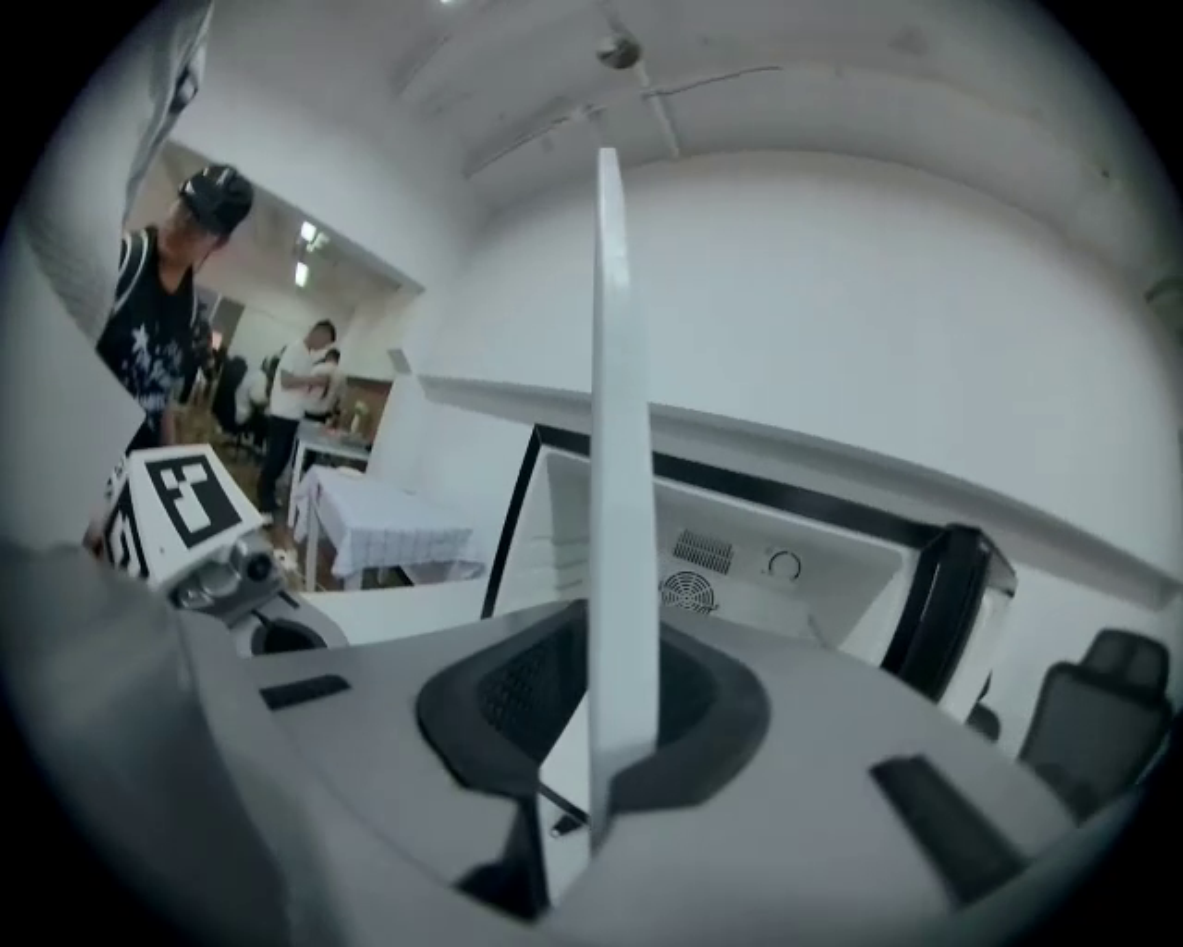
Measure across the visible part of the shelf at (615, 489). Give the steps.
Real span ≈ 1.7 cm
Endpoints: (590, 489), (653, 489)
Apparent span = 653 - 590 = 63 px
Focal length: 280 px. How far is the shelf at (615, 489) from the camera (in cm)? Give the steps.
Depth = focal length · real span / apparent span = 280 · 1.7 / 63 = 7.6 cm
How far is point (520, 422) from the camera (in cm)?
149.0
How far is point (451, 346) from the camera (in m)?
1.910
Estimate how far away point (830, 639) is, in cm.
21.5
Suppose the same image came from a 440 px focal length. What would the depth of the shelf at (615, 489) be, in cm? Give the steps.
Depth = focal length · real span / apparent span = 440 · 1.7 / 63 = 11.9 cm
